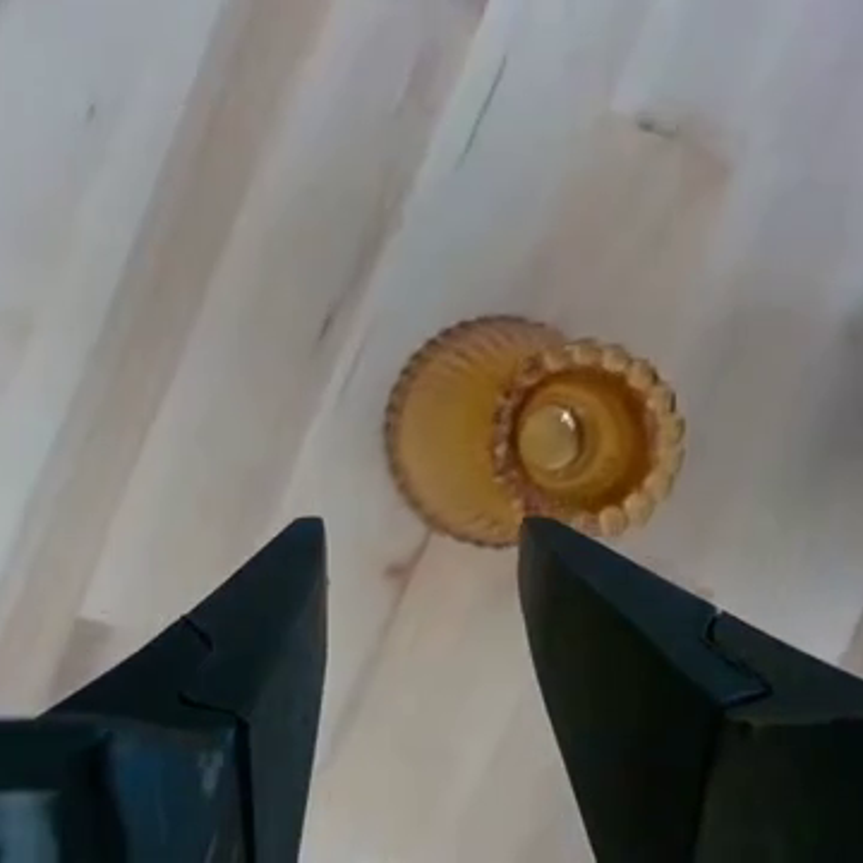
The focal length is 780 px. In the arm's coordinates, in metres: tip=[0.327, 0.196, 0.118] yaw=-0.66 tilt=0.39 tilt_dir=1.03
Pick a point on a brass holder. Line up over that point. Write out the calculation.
Brass holder: at (530, 418)
Going straight down, the gripper lands at: (421, 498)
Gap right in the image ≈ 0.019 m
Gap up in the image ≈ 0.021 m
Image right, in the arm's axes = (cos(yaw), sin(yaw)) = (cos(-0.66), sin(-0.66)) = (0.790, -0.613)
Image up, in the arm's axes = (-sin(yaw), cos(yaw)) = (0.613, 0.790)
Move = gap right · image right + gap up · image up = 0.019 · (0.790, -0.613) + 0.021 · (0.613, 0.790) = (0.028, 0.005) m
Target = tip + move = (0.327, 0.196) + (0.028, 0.005) = (0.355, 0.201) m
Length of the move = √(0.028² + 0.005²) = 0.028 m
Lined up before the move (within 0.02 m)? 0.028 ≥ 0.02, so no
